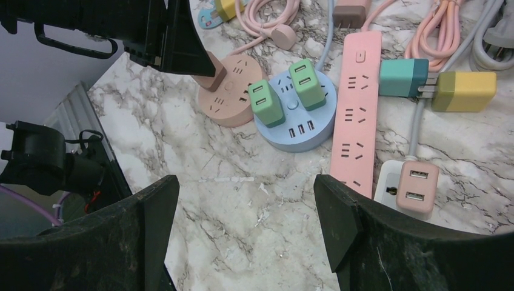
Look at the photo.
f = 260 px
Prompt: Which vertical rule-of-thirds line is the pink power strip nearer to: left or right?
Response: Right.

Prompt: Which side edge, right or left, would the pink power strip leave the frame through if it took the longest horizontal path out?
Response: Left.

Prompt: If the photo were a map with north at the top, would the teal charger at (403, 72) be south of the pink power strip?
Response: No.

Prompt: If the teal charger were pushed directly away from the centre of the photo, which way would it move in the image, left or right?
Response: Right.

